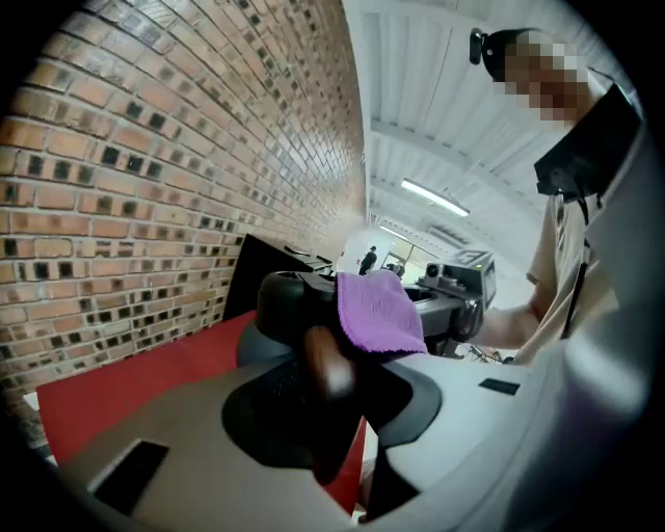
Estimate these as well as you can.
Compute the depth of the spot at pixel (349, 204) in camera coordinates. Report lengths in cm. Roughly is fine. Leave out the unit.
247
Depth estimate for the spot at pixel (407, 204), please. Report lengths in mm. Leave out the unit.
3745
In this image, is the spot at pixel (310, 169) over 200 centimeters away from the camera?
No
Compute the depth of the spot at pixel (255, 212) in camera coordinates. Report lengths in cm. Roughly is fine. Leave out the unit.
76
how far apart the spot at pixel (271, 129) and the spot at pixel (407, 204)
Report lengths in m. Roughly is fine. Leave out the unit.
4.07
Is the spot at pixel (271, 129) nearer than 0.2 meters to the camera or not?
No
